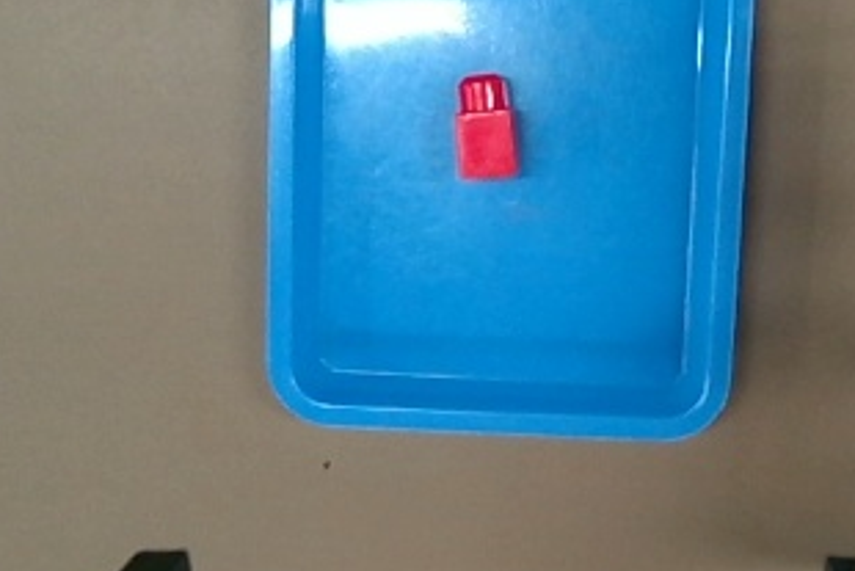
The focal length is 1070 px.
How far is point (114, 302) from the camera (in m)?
0.630
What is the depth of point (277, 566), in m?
0.650
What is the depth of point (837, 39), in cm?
61.5
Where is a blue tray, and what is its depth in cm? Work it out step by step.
Pixel: (555, 299)
Edge pixels: (270, 125), (744, 143)
Span in pixels = sqrt((744 - 270)^2 + (143 - 125)^2) = 474 px
Real span: about 26.2 cm
Depth = focal length * real span / span in pixels = 1070 * 26.2 / 474 = 59.1 cm
